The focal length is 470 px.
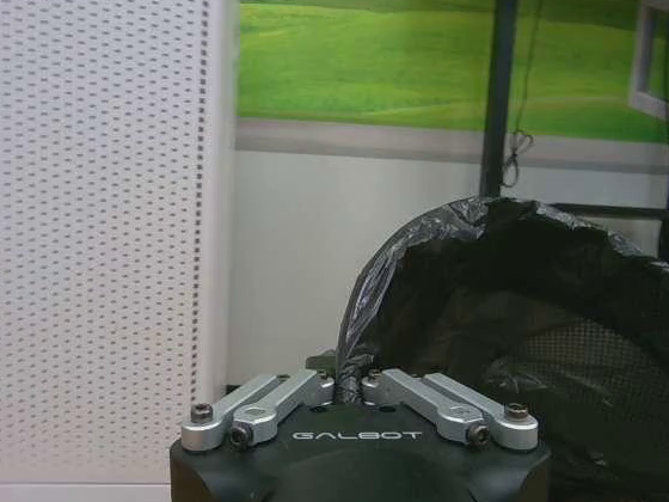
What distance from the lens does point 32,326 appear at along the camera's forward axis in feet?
2.212

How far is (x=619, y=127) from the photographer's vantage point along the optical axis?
1.304m

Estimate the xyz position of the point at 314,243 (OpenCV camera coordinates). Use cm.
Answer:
(-5.4, -2.0, 124.2)

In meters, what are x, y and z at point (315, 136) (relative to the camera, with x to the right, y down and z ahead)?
(-0.049, -0.295, 1.217)

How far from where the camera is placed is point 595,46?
1.276 meters

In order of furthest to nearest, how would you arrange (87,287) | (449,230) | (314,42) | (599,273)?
(314,42) → (87,287) → (599,273) → (449,230)

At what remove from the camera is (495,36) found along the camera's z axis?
112.2cm

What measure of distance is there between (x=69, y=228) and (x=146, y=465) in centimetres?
38.1

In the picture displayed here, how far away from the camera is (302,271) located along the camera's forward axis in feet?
4.087

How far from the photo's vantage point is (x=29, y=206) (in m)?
0.659

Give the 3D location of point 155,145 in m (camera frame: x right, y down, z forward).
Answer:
(-0.260, -0.154, 0.674)

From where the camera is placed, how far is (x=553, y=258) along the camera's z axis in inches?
10.53

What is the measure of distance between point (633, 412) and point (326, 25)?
45.78 inches

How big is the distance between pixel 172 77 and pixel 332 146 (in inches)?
23.60

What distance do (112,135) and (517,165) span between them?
1.023 meters

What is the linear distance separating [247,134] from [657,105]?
1114mm

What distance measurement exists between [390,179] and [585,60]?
2.029ft

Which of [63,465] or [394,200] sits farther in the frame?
[394,200]

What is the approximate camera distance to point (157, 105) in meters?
0.670

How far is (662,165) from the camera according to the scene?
1.329 m

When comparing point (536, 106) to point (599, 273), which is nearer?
point (599, 273)

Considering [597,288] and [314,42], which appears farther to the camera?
[314,42]

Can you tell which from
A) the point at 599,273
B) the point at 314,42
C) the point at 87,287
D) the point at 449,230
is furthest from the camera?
the point at 314,42
